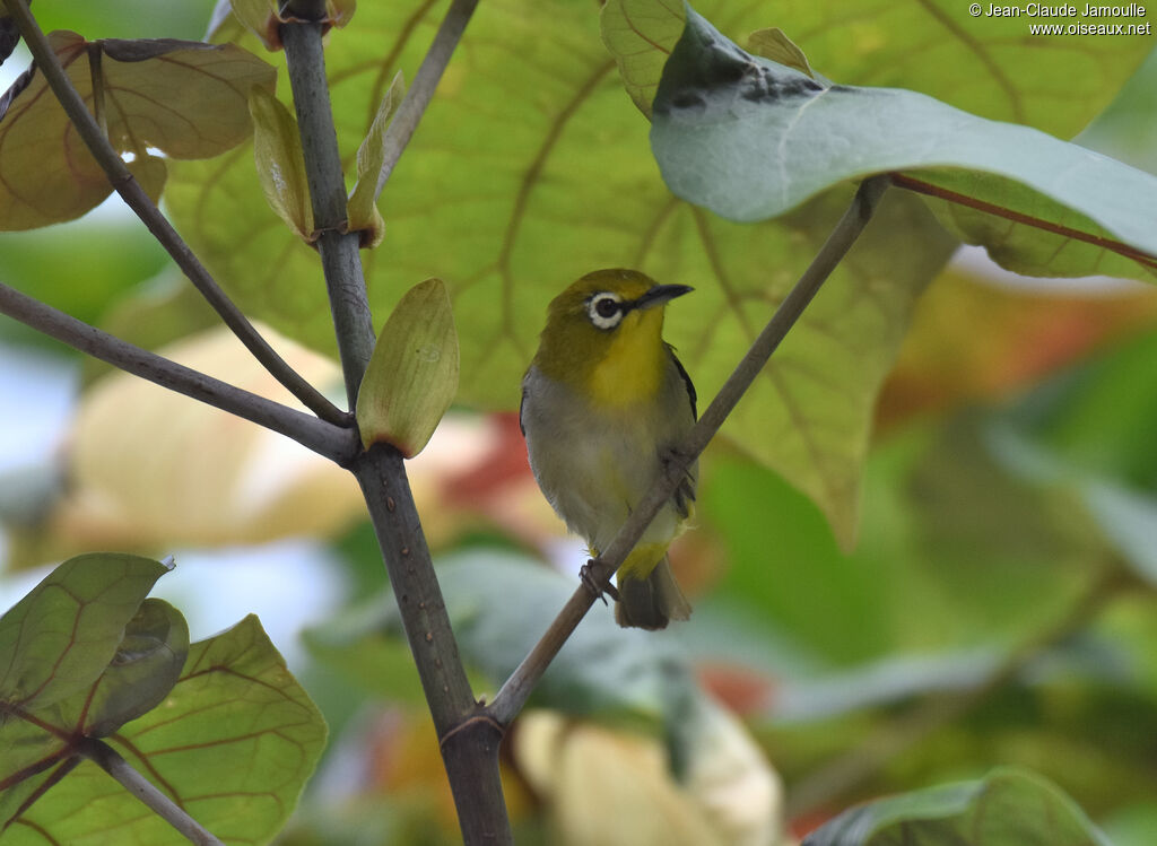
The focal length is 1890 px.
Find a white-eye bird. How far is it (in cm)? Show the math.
Position in the image: (614, 426)
Edges: (592, 273), (641, 627)
Size in the image = sqrt((641 - 592)**2 + (627 - 273)**2) = 357 px
Physical size ~ 9.7 cm
Distance = focal length * physical size / size in the image = 1890 * 9.7 / 357 = 51.4 cm
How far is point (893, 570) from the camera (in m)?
0.758
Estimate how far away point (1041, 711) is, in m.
0.644
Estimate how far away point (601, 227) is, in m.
0.457
